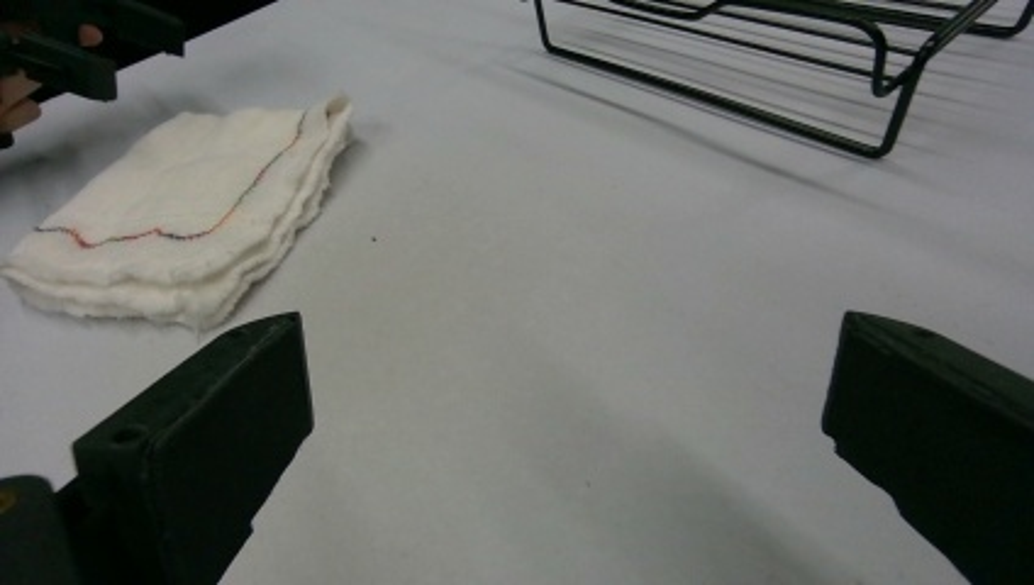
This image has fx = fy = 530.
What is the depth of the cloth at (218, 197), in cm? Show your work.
Real span: about 15.6 cm
Opposite edges: (80, 316), (336, 98)
Span in the image = sqrt((336 - 80)^2 + (316 - 98)^2) = 336 px
Distance = focal length * real span / span in the image = 530 * 15.6 / 336 = 24.6 cm
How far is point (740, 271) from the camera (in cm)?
17.9
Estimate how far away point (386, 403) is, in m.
0.173
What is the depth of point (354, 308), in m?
0.206
